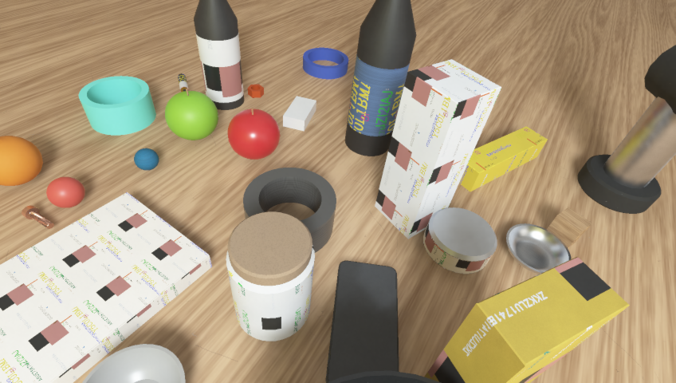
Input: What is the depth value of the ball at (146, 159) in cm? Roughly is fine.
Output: approximately 51 cm
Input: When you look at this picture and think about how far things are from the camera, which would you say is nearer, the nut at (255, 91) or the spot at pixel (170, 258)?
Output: the spot at pixel (170, 258)
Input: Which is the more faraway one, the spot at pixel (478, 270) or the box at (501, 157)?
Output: the box at (501, 157)
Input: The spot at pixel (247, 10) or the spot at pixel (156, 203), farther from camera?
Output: the spot at pixel (247, 10)
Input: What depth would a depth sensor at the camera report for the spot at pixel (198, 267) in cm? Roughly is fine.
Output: approximately 41 cm
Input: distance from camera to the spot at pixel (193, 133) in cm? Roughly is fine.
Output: approximately 56 cm
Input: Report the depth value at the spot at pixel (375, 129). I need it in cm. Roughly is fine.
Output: approximately 57 cm
